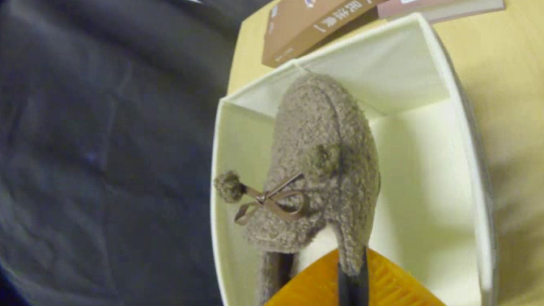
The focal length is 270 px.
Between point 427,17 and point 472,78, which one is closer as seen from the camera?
point 472,78

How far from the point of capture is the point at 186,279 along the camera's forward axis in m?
0.625

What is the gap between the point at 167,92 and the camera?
0.699m

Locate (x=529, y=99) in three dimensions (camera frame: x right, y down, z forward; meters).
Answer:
(0.255, -0.066, 0.170)

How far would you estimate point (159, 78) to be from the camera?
680 mm

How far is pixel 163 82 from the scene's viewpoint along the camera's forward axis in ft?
2.259

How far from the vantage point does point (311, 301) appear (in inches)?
3.65

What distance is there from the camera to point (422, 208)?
0.228 m

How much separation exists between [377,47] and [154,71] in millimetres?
685

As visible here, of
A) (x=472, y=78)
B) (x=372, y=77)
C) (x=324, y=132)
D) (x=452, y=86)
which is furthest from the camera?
(x=472, y=78)

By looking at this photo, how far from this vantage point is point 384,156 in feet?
0.898

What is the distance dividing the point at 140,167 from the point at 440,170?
653mm

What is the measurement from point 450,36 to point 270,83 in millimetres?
246

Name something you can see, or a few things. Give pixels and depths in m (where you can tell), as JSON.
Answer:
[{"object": "storage box", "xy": [432, 172], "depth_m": 0.228}, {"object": "held shoe", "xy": [319, 172]}]

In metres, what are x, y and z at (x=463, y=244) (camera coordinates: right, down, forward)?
(0.172, 0.103, 0.188)

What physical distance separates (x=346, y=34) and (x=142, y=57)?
0.564m

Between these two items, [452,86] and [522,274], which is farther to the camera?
[522,274]

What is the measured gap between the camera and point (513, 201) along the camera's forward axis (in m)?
0.171
